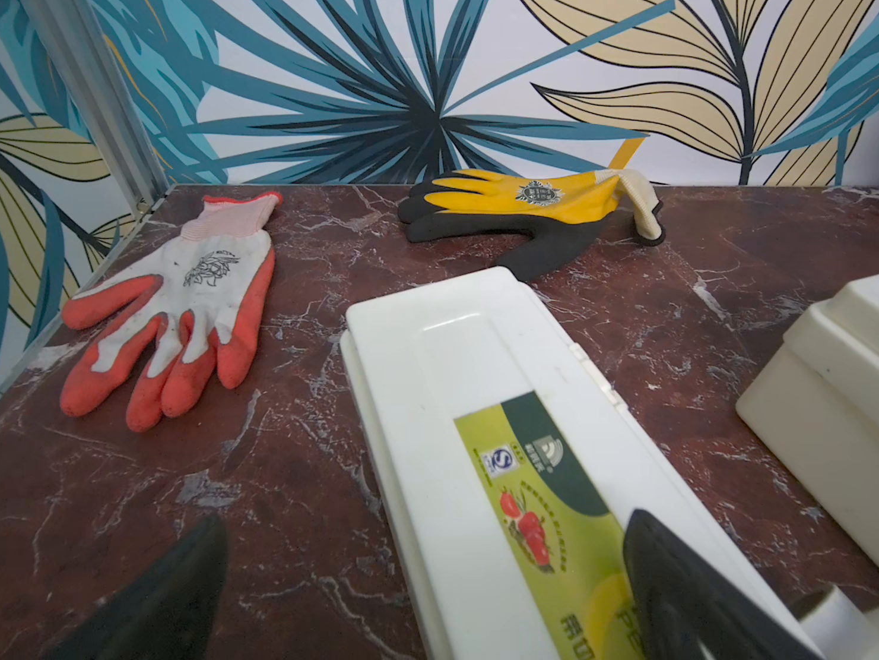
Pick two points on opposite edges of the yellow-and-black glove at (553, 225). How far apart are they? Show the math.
Physical span ≈ 20.5 cm
Opposite edges: (408, 225), (660, 225)
Span in pixels = 660 − 408 = 252 px
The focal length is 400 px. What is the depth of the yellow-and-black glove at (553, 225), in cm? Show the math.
Distance = focal length × physical span ÷ span in pixels = 400 × 20.5 ÷ 252 = 32.5 cm
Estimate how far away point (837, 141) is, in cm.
43.1
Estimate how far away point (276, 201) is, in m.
0.366
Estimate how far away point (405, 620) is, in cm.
16.6
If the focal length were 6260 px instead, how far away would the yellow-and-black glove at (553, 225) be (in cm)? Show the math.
Distance = focal length × physical span ÷ span in pixels = 6260 × 20.5 ÷ 252 = 509.2 cm
